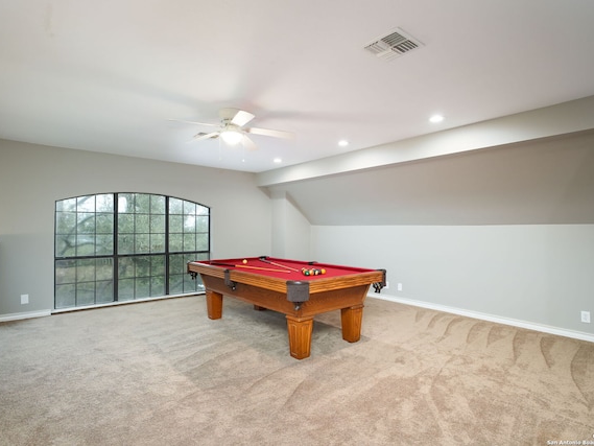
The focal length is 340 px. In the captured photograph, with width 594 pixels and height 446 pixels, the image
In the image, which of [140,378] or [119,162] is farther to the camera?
[119,162]

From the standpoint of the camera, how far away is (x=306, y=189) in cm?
660

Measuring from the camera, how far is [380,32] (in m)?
2.08

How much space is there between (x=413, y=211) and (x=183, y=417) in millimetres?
4332

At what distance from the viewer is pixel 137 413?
92.3 inches

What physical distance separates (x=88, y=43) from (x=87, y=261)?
407cm

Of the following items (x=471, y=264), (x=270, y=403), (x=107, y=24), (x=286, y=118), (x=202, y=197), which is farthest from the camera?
(x=202, y=197)

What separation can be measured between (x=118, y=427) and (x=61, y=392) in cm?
83

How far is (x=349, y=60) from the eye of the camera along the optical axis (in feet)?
7.95

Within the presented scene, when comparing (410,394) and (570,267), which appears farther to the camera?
(570,267)

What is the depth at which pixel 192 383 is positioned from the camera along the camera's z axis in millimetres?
2771

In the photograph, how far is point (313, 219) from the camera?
24.0 ft

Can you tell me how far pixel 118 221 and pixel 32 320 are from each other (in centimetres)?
175

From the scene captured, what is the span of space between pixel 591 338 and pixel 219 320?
172 inches

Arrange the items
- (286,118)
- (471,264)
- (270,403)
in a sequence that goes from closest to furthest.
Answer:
1. (270,403)
2. (286,118)
3. (471,264)

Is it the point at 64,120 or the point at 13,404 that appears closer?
the point at 13,404

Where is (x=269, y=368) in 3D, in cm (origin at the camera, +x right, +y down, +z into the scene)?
(-24, 129, 306)

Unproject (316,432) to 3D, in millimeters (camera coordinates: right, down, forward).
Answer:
(122, 1277, 2096)

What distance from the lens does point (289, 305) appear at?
331 cm

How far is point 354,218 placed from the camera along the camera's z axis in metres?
6.45

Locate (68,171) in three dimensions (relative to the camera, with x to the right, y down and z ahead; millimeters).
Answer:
(-3367, -754, 5141)

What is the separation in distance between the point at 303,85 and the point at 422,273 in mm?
3801

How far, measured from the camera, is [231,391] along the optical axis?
264 cm
